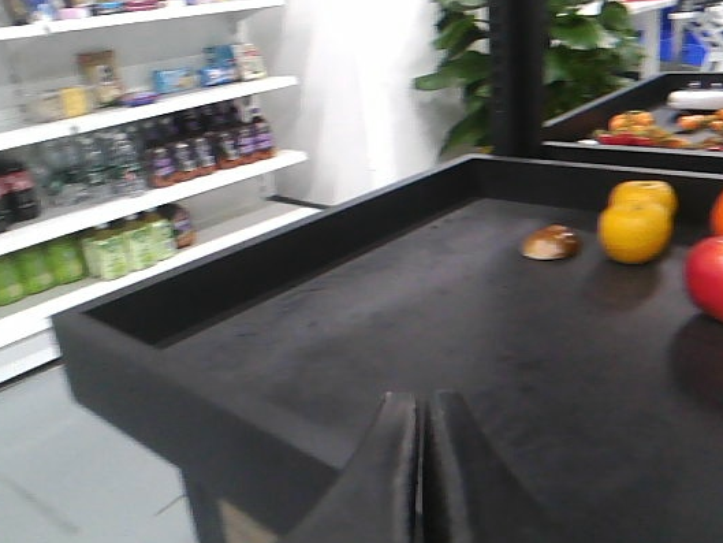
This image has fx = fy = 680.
(1) How wide do my fingers need to spread to hold the lemon located at (633, 227) in cm?
Solution: 8.7 cm
